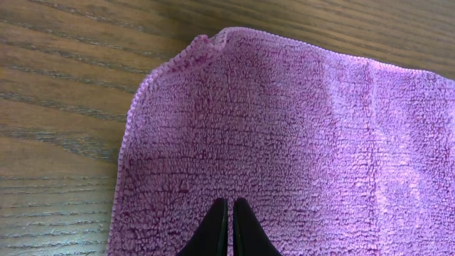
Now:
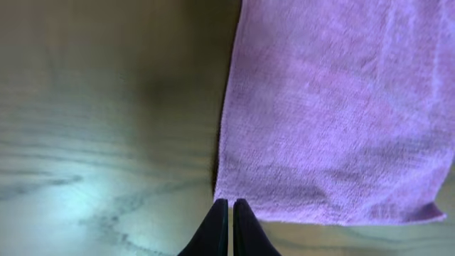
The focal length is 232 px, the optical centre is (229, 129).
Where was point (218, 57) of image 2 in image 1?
out of view
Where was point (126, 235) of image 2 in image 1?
out of view
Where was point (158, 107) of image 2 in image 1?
out of view
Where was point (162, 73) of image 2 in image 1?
out of view
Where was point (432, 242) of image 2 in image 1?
out of view
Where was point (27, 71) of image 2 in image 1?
out of view
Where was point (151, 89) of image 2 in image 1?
out of view
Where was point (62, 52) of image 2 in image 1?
out of view
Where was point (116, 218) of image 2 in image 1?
out of view
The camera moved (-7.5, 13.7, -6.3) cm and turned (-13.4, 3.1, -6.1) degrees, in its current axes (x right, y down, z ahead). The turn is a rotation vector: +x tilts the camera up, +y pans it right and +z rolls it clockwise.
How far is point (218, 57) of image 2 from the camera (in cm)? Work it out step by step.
In image 1: out of view, so can't triangulate
Depth by eye ≈ 16.7 cm
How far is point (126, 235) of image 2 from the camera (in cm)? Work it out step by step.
In image 1: out of view, so can't triangulate
Depth by eye ≈ 15.9 cm
